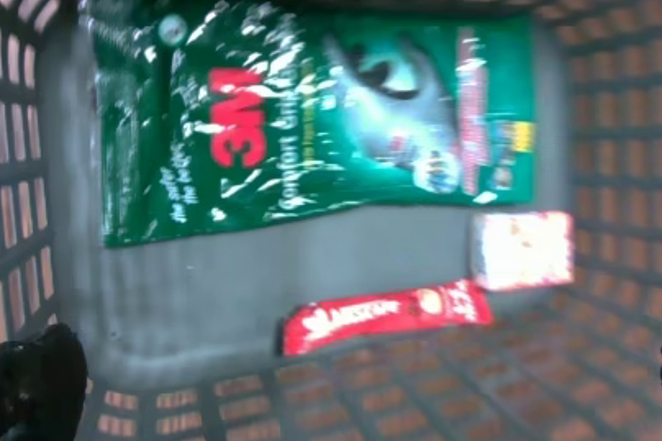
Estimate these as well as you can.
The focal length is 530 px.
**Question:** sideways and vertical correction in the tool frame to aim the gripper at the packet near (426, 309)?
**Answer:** 2.7 centimeters to the right, then 17.6 centimeters down

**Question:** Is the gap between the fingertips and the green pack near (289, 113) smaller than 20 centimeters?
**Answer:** No

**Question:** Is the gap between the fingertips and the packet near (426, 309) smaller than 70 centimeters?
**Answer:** Yes

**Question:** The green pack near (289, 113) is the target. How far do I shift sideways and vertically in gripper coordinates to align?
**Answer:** 6.0 centimeters to the left, then 4.3 centimeters down

